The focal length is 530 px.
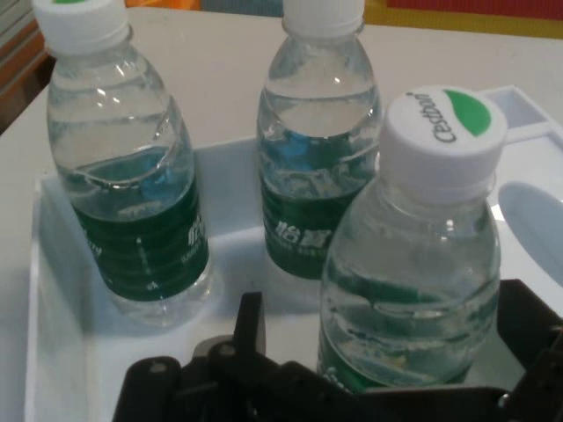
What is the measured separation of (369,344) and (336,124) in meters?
0.10

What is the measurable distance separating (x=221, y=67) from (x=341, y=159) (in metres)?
0.33

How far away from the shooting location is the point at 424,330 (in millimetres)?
166

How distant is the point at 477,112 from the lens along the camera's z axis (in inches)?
5.55

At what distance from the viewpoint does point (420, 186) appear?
142 mm

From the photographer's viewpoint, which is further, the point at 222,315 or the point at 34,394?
the point at 222,315

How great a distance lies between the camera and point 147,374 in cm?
11.6

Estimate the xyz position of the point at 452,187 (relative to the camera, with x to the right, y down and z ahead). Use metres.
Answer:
(0.044, -0.006, 0.139)

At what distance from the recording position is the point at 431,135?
0.14 m

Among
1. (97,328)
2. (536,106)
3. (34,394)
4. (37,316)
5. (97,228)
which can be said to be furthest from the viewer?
(536,106)

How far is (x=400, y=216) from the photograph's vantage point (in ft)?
0.51

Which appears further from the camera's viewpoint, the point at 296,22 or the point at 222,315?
the point at 222,315

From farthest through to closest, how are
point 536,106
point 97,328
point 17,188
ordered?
point 17,188
point 536,106
point 97,328

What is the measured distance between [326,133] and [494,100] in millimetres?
175

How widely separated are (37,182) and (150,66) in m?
0.11

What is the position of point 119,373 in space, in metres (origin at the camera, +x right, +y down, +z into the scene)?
(-0.088, 0.089, 0.290)

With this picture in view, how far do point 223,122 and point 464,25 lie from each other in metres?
0.55

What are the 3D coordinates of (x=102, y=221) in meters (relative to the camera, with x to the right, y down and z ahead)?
(-0.082, 0.005, 0.243)

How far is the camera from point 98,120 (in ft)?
0.71

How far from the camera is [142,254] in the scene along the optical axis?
0.847 ft

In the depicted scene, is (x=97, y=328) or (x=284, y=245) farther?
(x=97, y=328)

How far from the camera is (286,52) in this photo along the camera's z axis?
8.80 inches

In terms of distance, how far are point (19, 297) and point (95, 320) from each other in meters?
0.06
